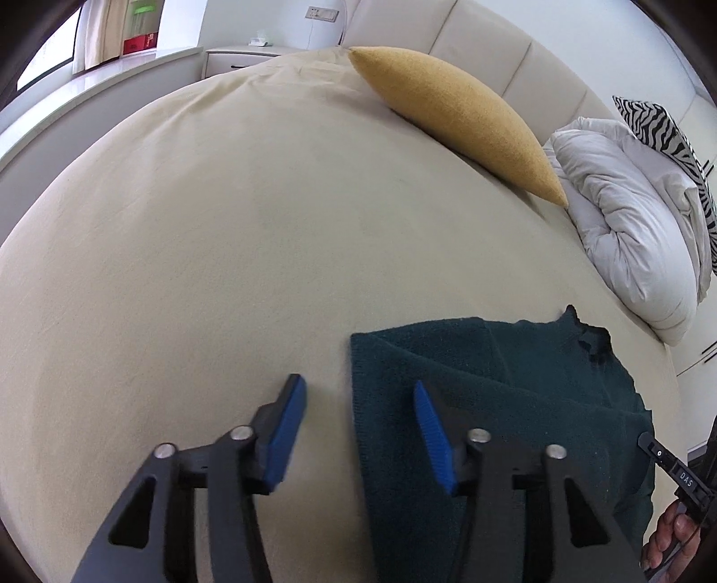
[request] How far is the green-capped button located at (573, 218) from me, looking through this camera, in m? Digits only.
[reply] not visible
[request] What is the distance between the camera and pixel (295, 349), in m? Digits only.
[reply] 0.116
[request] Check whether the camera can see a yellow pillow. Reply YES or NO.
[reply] YES
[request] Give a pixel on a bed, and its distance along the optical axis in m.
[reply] (187, 252), 0.119 m
